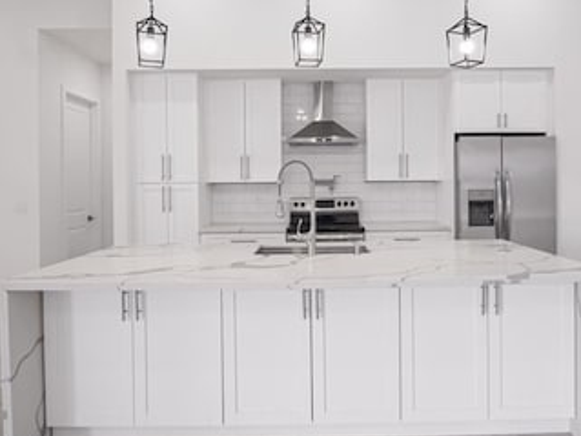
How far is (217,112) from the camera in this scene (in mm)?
5248

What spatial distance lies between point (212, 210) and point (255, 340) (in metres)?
3.02

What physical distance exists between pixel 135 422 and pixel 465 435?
162cm

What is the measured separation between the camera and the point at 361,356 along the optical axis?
2698 millimetres

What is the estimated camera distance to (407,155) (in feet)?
17.0

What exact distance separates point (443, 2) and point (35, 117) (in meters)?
4.07

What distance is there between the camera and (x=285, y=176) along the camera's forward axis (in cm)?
556

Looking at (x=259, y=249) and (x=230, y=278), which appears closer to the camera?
(x=230, y=278)

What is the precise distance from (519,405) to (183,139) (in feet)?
11.5

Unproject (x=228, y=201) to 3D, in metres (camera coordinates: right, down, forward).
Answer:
(-0.61, -0.18, 5.61)

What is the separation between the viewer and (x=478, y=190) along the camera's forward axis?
4757 millimetres

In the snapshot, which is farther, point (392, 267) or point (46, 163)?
point (46, 163)

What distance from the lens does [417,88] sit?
5.14 meters

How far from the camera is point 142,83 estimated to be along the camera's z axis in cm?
500

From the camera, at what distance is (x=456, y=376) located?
8.87 feet

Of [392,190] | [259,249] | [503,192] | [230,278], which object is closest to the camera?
[230,278]

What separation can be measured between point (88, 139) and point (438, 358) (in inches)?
216

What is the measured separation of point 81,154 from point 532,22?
5.08 meters

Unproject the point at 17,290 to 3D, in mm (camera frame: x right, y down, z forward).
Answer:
(-1181, 308, 2501)

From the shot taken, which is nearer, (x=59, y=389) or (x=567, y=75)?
(x=59, y=389)

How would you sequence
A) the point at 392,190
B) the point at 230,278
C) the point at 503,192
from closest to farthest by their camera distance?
the point at 230,278
the point at 503,192
the point at 392,190

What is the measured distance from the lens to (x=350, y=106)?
5501 millimetres

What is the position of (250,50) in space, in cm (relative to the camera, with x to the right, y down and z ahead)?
(-35, -149, 484)
